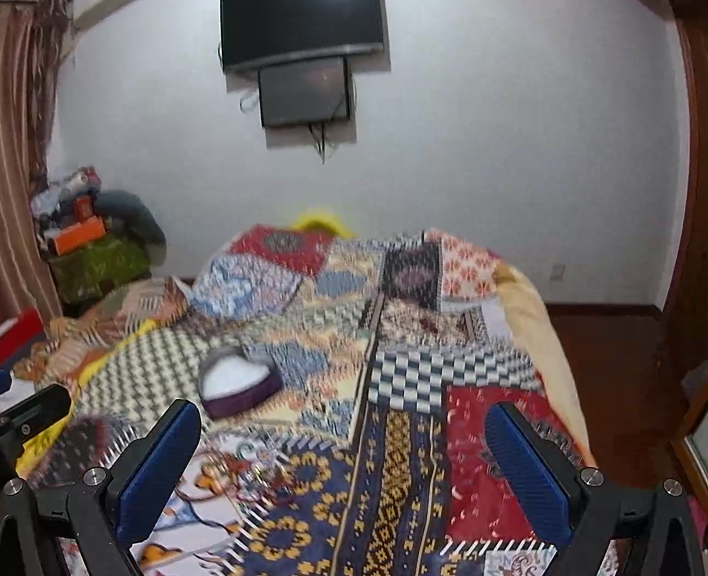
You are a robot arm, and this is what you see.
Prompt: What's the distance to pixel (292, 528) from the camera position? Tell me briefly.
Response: Judging by eye, pixel (292, 528) is 184 millimeters from the camera.

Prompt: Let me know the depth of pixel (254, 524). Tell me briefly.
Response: Along the camera's viewing axis, pixel (254, 524) is 183 millimeters out.

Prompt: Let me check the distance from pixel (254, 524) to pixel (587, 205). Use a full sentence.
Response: Measured point to point, pixel (254, 524) and pixel (587, 205) are 1802 millimeters apart.

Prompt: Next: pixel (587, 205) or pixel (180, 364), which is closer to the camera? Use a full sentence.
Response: Between pixel (180, 364) and pixel (587, 205), the nearer to the camera turns out to be pixel (180, 364).

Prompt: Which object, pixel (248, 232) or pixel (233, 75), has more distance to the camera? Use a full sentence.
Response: Of the two, pixel (248, 232) and pixel (233, 75), the farther is pixel (233, 75).

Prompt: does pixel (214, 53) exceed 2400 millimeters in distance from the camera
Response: nope

